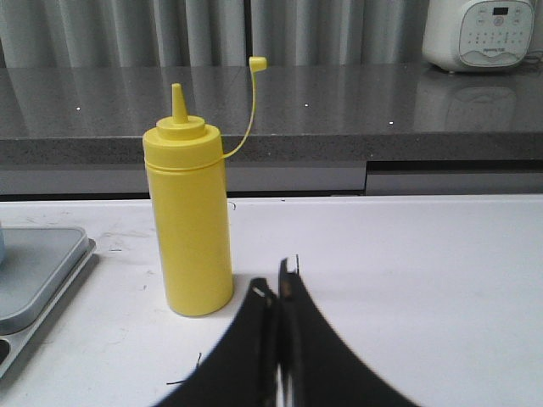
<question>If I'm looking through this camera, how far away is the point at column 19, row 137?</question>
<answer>around 565 mm</answer>
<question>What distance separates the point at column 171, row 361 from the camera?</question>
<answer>around 334 mm</answer>
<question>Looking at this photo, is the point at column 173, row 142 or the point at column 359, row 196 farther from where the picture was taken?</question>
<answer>the point at column 359, row 196</answer>
